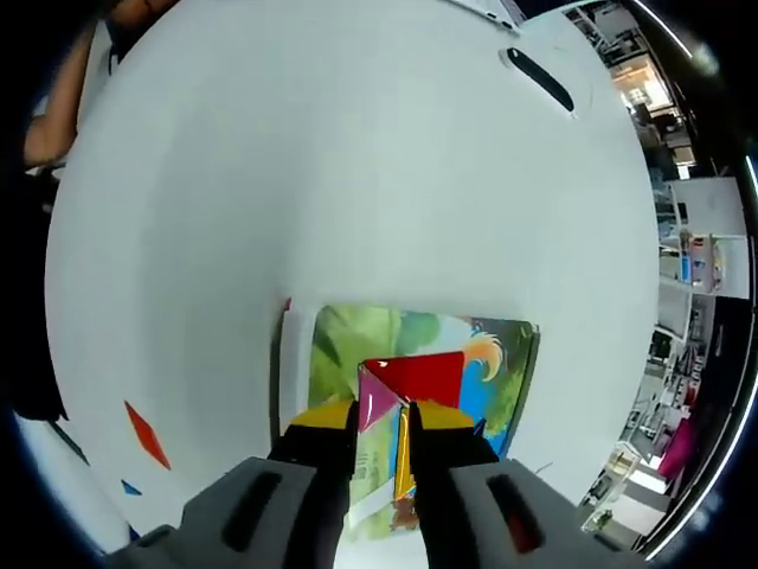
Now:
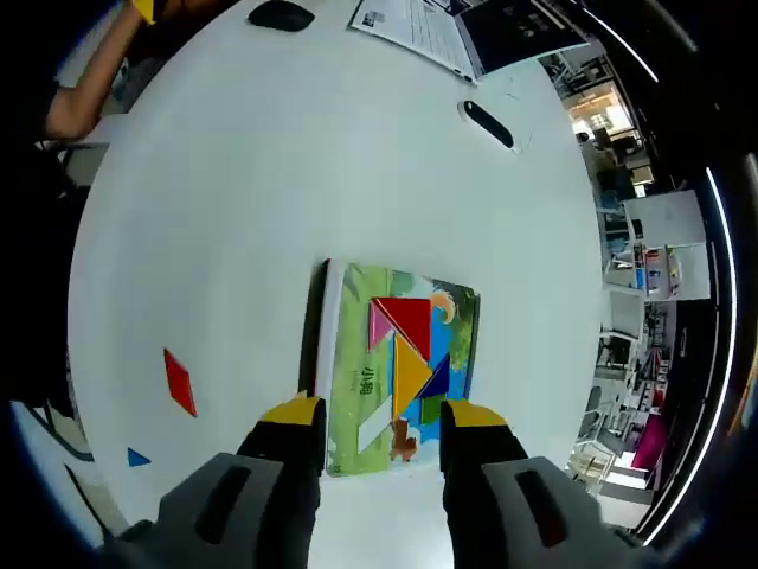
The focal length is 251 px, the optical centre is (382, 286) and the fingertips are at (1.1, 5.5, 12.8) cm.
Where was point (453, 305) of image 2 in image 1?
[499, 353]
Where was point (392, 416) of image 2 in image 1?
[394, 496]
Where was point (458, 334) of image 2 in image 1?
[502, 392]
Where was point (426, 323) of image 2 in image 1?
[456, 385]
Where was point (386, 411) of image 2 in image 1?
[386, 492]
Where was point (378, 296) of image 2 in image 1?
[375, 358]
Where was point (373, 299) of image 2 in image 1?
[366, 362]
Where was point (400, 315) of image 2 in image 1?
[413, 382]
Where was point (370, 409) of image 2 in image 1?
[363, 492]
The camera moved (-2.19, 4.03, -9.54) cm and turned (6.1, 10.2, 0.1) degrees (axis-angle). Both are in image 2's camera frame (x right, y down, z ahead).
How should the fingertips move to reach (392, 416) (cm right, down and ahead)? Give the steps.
Match in image 1: (394, 496)
Lens distortion: too large to triangulate
Depth ≈ 20.9 cm
Right of the camera ≈ 1.0 cm
Down from the camera ≈ 12.1 cm
Offset = (right, down, depth) - fingertips = (1.0, 12.1, 20.9) - (1.1, 5.5, 12.8) = (-0.1, 6.6, 8.1) cm
Between the fingers? no
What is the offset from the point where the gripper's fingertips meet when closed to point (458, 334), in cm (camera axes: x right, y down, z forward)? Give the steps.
Match in image 1: (502, 392)
Lens distortion: too large to triangulate
Depth ≈ 25.0 cm
Right of the camera ≈ 8.0 cm
Down from the camera ≈ 5.1 cm
Offset = (right, down, depth) - fingertips = (8.0, 5.1, 25.0) - (1.1, 5.5, 12.8) = (6.9, -0.4, 12.2) cm
Between the fingers? no
